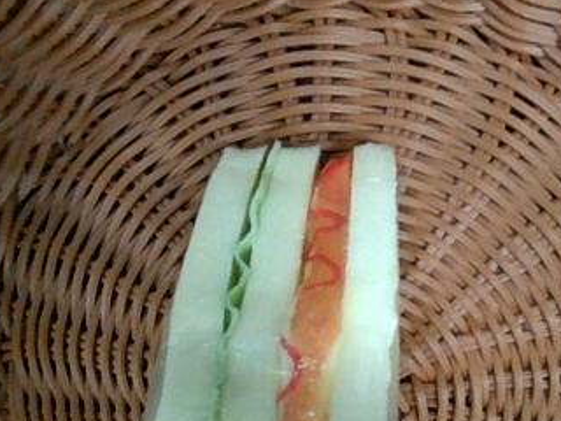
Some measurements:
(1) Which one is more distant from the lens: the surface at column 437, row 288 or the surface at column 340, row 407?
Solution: The surface at column 437, row 288
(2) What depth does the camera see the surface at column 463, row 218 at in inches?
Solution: 7.6 inches
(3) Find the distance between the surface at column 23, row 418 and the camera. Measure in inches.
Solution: 8.5 inches
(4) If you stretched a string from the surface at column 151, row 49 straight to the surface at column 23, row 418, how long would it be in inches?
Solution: 4.7 inches
